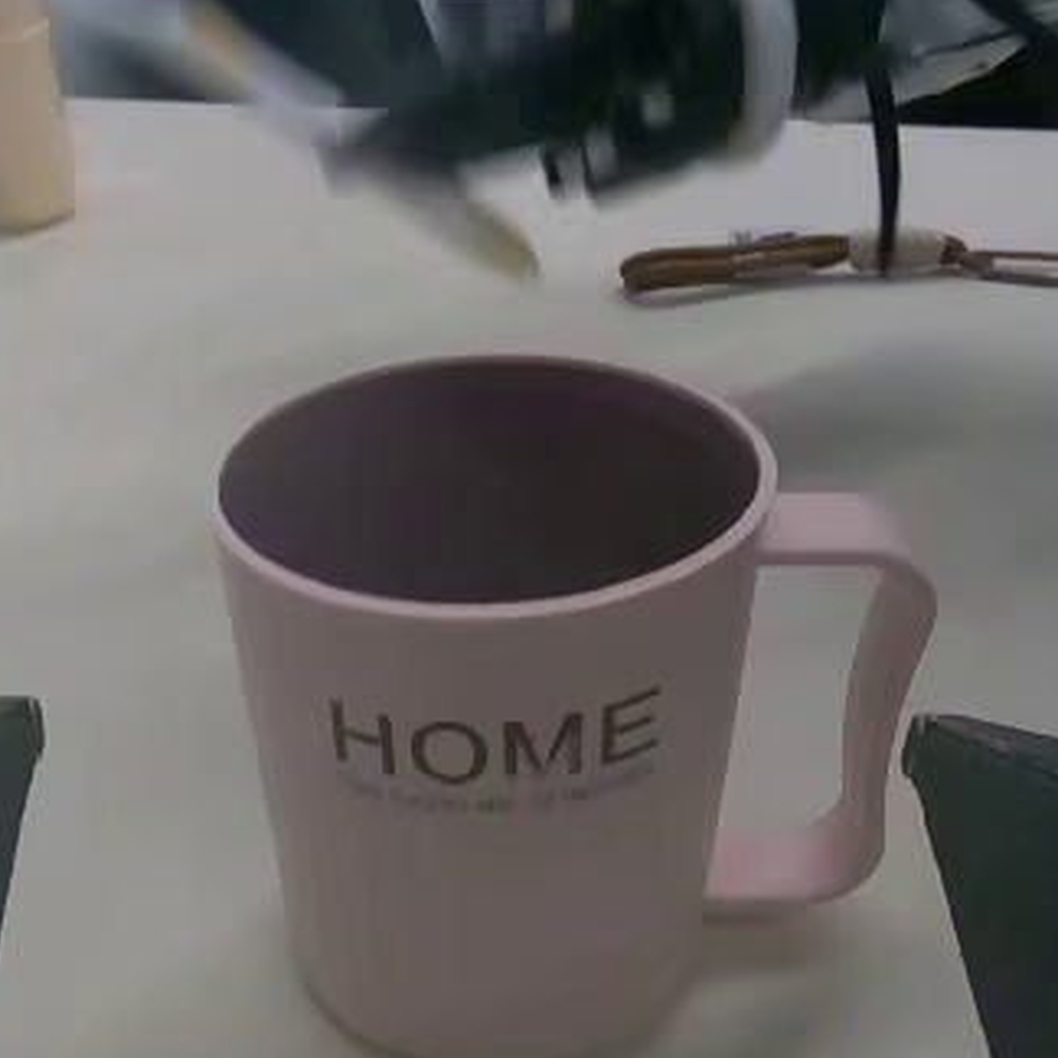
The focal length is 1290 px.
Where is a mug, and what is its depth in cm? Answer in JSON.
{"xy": [501, 769], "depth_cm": 16.4}
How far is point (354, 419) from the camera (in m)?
0.203
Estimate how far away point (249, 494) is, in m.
0.190
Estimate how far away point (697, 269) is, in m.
0.475
